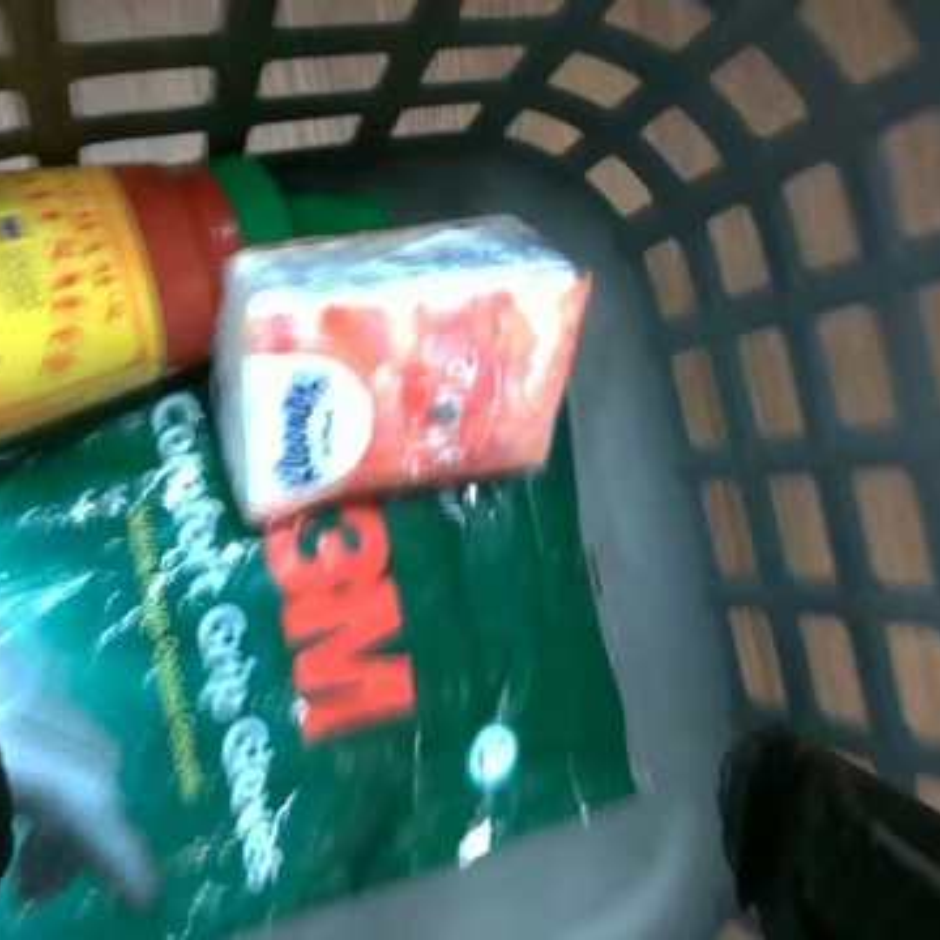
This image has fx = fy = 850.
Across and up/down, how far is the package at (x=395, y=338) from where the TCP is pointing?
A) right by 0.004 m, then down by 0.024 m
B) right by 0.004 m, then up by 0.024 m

B) right by 0.004 m, then up by 0.024 m

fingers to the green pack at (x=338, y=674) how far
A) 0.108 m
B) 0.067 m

A) 0.108 m

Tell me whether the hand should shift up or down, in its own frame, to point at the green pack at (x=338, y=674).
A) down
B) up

A) down

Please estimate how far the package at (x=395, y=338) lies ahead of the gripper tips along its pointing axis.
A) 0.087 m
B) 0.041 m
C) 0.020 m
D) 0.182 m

A) 0.087 m

